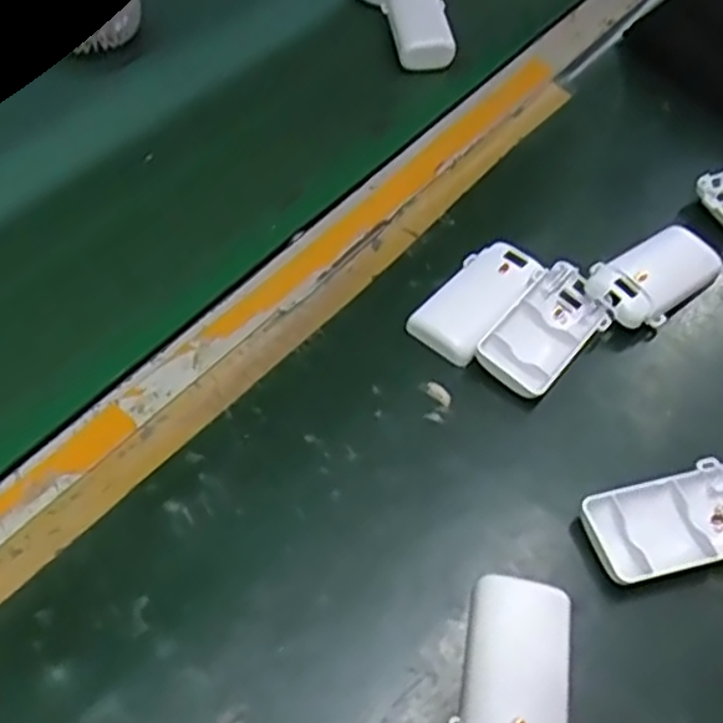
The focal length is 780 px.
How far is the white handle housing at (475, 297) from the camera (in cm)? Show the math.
Edges: (515, 247), (431, 350)
True size ≈ 8.0 cm
Size in the image = √((515 - 431)² + (350 - 247)²) = 133 px
Depth = focal length · true size / size in the image = 780 · 8.0 / 133 = 46.9 cm
